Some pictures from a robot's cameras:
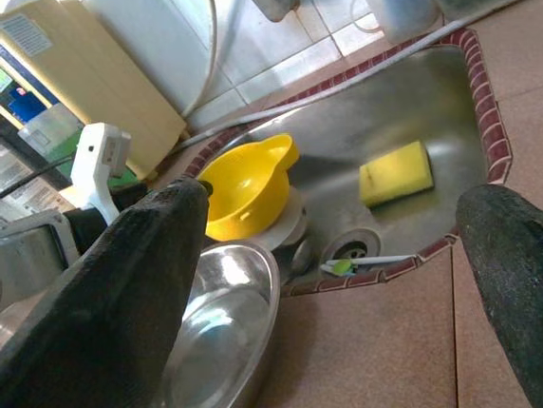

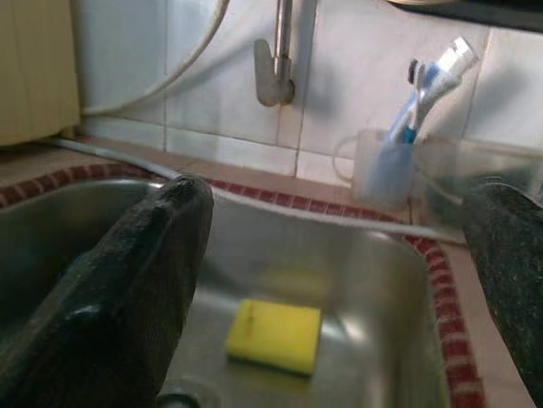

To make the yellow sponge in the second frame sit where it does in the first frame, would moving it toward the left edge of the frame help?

no

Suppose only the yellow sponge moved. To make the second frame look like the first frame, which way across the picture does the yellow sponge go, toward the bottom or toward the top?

toward the top

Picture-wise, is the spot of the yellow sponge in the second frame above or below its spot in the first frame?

below

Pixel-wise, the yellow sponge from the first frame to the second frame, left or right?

left

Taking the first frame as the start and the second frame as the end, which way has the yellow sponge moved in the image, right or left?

left

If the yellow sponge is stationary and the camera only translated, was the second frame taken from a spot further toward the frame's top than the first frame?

yes

